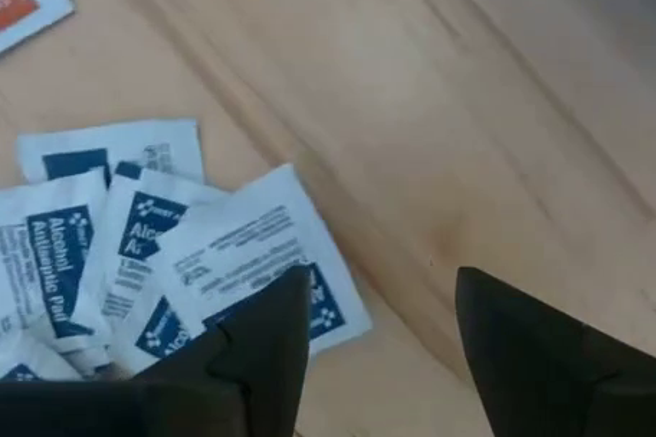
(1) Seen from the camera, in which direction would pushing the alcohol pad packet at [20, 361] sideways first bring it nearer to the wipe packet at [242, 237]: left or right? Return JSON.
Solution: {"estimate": "right"}
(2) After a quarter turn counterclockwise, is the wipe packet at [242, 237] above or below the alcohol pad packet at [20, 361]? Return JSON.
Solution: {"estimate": "above"}
